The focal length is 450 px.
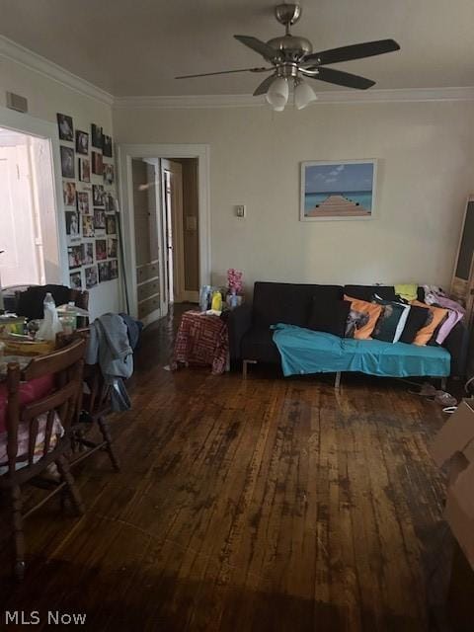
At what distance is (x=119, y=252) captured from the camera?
495cm

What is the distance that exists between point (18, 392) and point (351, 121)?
3960 mm

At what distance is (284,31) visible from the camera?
2.85 m

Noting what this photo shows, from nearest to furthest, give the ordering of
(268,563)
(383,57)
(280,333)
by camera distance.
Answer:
(268,563), (383,57), (280,333)

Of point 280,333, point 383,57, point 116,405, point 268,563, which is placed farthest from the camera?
point 280,333

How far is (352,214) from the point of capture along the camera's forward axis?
4426 mm

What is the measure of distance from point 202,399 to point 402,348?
168 cm

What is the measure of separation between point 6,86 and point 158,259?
9.75 ft

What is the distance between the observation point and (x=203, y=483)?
240cm

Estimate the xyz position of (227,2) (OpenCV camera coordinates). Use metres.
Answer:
(-0.05, -1.71, 2.44)

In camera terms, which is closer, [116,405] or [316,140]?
[116,405]

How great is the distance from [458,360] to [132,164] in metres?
3.86

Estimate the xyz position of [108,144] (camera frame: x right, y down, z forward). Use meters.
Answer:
(-1.33, -1.77, 4.62)

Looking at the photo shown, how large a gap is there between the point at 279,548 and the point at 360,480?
2.34 ft

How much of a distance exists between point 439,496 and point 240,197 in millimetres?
3326

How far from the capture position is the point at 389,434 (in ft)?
9.78

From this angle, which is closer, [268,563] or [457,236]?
[268,563]

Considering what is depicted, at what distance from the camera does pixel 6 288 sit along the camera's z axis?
3.62m

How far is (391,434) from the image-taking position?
2.97 meters

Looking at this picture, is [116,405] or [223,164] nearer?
[116,405]

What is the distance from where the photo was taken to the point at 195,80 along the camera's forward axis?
390cm

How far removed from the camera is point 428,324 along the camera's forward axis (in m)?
3.74

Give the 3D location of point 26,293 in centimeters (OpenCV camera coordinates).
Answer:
(-141, -15, 298)
